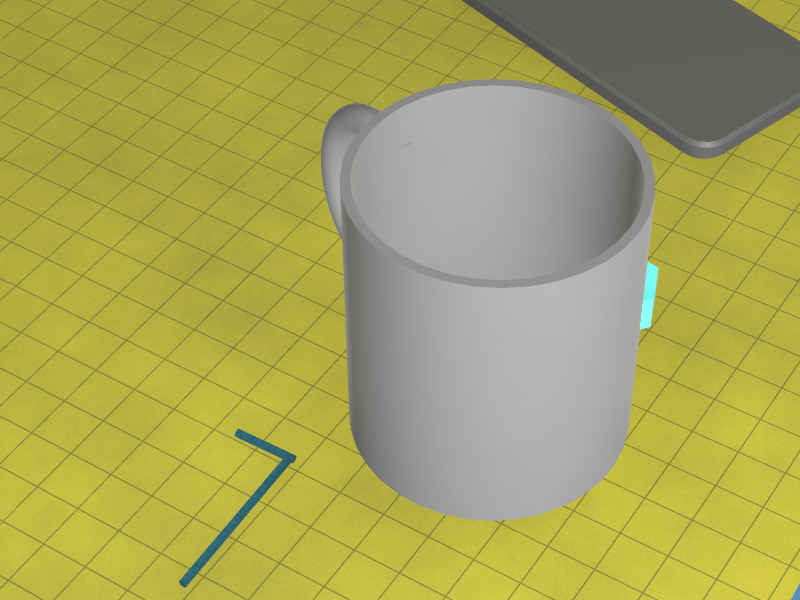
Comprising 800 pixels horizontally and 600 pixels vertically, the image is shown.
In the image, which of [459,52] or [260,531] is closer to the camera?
[260,531]

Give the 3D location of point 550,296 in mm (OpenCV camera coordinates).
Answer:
(40, -1, 516)

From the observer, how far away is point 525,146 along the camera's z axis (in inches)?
23.09

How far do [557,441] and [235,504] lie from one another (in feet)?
0.33

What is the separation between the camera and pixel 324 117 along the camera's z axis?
28.21 inches

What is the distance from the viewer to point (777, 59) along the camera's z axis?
72.6cm

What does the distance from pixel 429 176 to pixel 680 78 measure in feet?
0.54

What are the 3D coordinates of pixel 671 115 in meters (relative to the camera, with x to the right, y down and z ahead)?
(0.099, -0.068, 0.703)

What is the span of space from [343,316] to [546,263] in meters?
0.07

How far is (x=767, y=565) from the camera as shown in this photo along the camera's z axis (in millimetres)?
568

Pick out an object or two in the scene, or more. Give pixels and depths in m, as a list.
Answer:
- hex key [247, 505]: 0.582 m

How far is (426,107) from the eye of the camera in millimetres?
571

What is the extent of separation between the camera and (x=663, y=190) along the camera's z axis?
2.250 ft

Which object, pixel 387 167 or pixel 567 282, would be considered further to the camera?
pixel 387 167

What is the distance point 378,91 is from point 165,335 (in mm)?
146

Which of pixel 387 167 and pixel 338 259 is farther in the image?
pixel 338 259

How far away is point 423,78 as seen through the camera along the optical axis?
0.73 metres

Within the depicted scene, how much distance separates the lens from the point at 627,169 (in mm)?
560
